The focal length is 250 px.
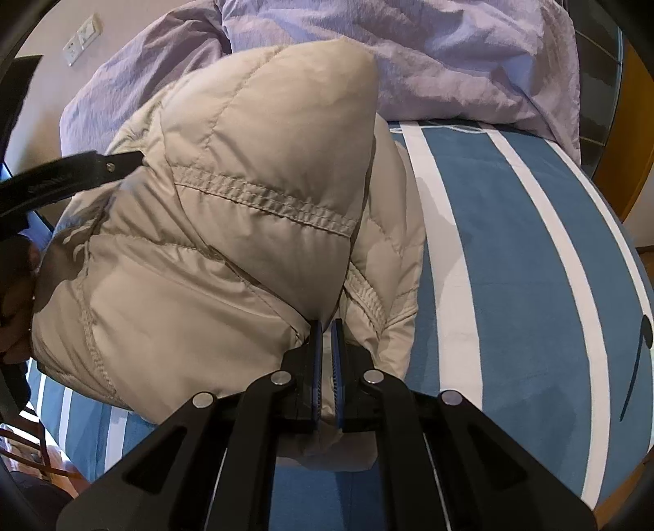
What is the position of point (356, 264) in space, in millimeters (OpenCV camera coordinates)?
(12, -1, 105)

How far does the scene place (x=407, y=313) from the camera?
0.366ft

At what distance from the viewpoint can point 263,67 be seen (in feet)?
0.249

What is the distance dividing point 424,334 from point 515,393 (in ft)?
0.228

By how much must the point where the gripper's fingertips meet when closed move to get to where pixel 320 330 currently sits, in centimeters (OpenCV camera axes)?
(-0.4, -1.0, -3.0)

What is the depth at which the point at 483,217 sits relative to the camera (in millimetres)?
180

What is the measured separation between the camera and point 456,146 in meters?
0.254

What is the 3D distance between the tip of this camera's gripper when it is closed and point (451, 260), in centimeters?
10.0

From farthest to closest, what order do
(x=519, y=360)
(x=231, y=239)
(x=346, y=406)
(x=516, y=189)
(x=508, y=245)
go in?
1. (x=516, y=189)
2. (x=508, y=245)
3. (x=519, y=360)
4. (x=231, y=239)
5. (x=346, y=406)

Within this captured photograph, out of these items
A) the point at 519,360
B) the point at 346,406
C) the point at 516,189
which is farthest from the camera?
the point at 516,189

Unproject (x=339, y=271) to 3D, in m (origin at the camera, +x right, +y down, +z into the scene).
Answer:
(0.005, 0.002, 0.099)

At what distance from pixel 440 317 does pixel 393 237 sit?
0.065 meters

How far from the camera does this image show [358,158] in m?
0.093

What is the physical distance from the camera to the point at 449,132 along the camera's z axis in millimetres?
279

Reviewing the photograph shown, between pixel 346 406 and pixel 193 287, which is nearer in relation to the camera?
pixel 346 406

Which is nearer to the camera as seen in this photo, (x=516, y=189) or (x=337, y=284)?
(x=337, y=284)

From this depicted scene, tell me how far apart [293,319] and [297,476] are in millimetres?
89

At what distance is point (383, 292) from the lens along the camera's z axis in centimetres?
10.3

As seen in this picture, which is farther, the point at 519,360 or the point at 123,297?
the point at 519,360

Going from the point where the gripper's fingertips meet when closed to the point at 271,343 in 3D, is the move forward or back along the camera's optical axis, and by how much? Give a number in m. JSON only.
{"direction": "back", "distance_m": 0.039}

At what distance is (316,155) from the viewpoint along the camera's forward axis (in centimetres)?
8.1

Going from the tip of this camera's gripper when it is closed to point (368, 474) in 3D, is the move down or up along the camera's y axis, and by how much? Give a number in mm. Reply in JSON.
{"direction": "down", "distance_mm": 68}

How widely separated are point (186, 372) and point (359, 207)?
0.311 ft

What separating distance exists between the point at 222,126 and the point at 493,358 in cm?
17.6

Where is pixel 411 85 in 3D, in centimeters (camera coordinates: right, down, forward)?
(11.2, -24.0, 25.6)

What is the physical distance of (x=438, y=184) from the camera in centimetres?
21.3
